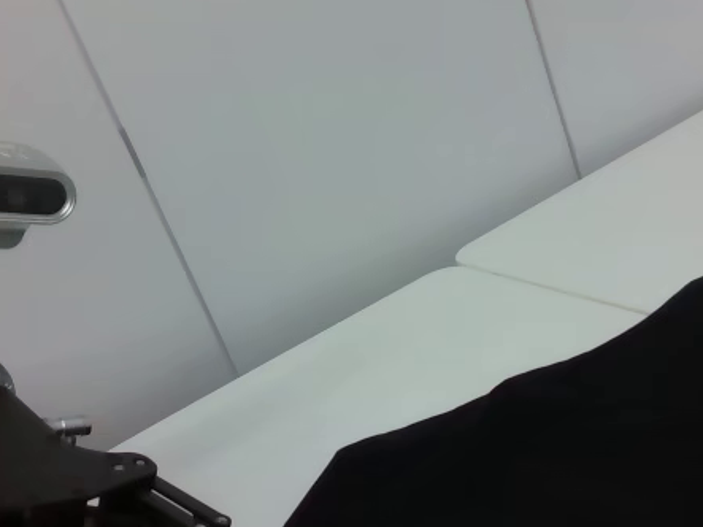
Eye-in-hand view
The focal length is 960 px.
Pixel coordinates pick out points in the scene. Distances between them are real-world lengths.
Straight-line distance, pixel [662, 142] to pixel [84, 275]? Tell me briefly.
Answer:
Just about 561 mm.
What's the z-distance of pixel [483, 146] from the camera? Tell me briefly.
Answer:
925 mm from the camera.
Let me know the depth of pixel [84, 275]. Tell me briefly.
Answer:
Estimated at 812 mm.
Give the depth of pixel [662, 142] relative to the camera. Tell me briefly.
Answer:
The depth is 952 mm.
